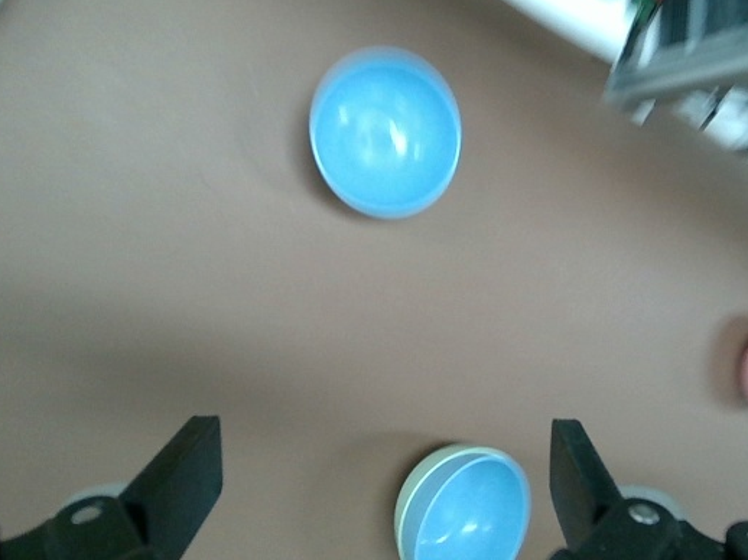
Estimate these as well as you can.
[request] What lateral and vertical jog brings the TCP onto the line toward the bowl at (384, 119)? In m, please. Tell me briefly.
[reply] 0.027 m to the left and 0.125 m up, roughly.
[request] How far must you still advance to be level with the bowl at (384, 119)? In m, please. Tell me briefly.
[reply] The bowl at (384, 119): 0.380 m.
